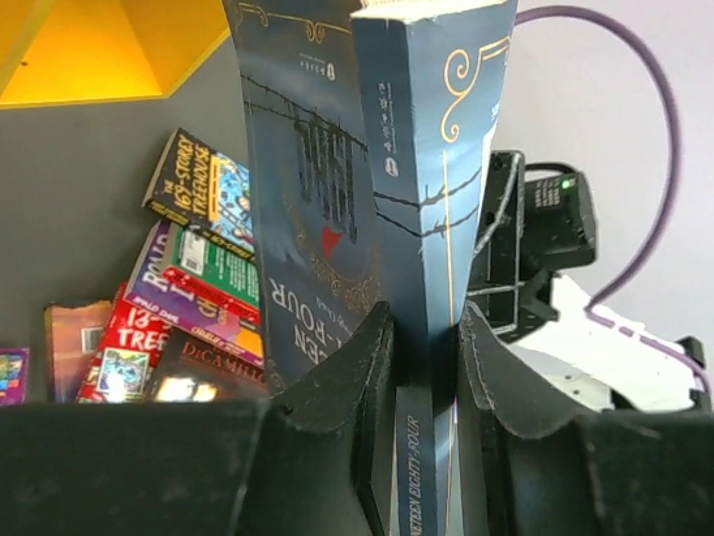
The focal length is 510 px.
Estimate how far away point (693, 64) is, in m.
0.667
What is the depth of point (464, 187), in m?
0.128
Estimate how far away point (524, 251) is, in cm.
37.9
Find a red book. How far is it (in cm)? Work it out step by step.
Position in the image: (134, 339)
Opposite edges: (100, 343), (156, 364)
Size in pixels = √((156 − 100)² + (364 − 343)²) = 60 px
Actual size ≈ 5.2 cm
Distance = focal length × actual size ÷ size in pixels = 510 × 5.2 ÷ 60 = 44.2 cm
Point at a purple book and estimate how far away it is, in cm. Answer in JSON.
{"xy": [180, 307], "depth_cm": 48.7}
